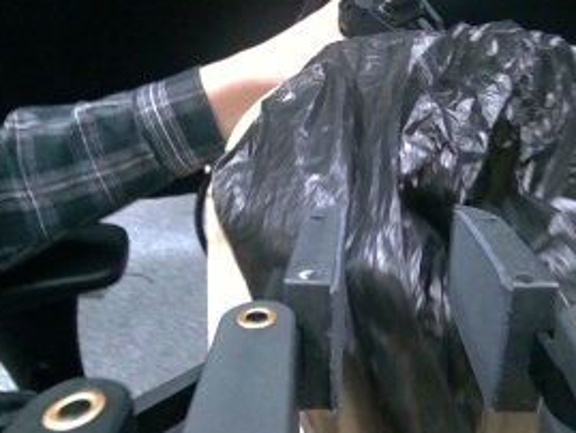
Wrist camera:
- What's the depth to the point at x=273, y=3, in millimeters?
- roughly 1081 millimeters
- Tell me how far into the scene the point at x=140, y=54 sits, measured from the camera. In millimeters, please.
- roughly 1133 millimeters
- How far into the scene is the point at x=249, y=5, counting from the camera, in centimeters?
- roughly 108.0 centimeters
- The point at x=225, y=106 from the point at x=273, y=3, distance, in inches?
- roughly 32.4 inches
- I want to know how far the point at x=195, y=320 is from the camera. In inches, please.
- roughly 50.1 inches
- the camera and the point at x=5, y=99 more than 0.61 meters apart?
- yes
